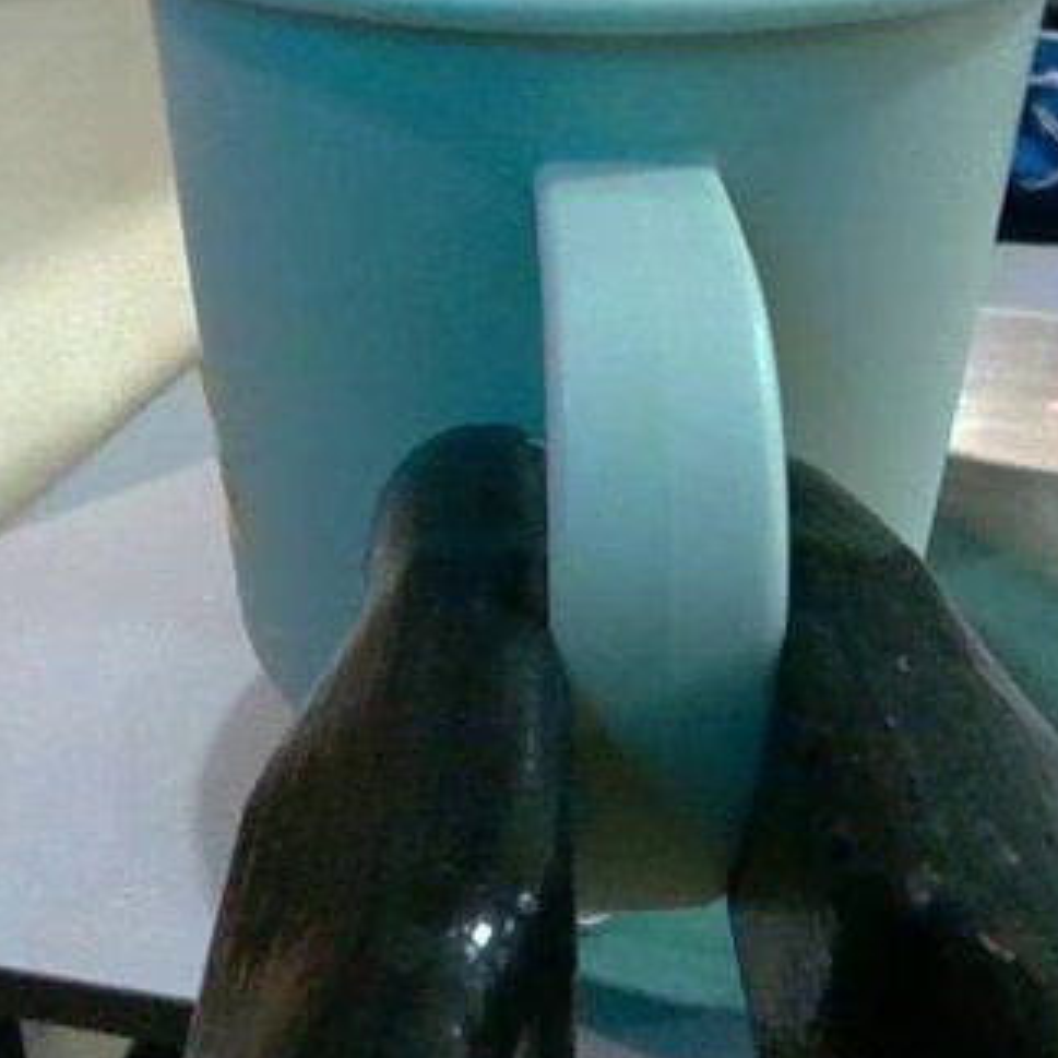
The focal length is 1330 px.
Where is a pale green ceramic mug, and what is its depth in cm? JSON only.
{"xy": [594, 135], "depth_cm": 9.0}
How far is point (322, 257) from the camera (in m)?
0.105
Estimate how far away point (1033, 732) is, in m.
0.063
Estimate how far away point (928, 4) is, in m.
0.092
